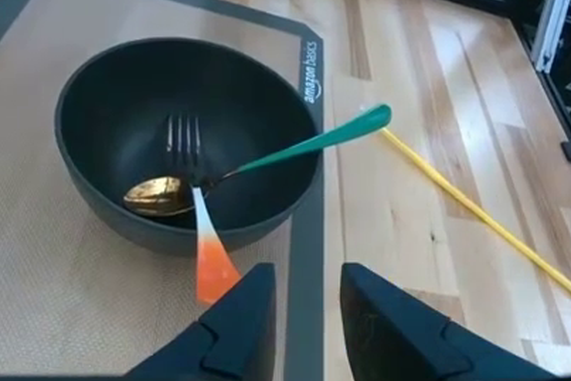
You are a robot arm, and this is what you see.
sideways and vertical correction to aim the gripper at the black bowl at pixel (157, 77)? Getting the TCP in line with the black bowl takes 87 millimeters to the left and 32 millimeters up.
How far is the fork beyond where the jaws currently end, along the gripper axis? In the gripper's forward direction, the gap from the tips to the fork measures 210 millimeters.
Tell me how far the end effector's fingertips are from the spoon at pixel (157, 197). Distance from the claw tips to the spoon at pixel (157, 197) is estimated at 199 millimeters.
Along the approach axis only, how far from the fingertips to the black bowl? The fingertips would draw level with the black bowl after a forward move of 227 millimeters.
Need the left-right offset of the fork wrt the fingertips. The left-right offset of the fork with respect to the end effector is 70 millimeters to the left.
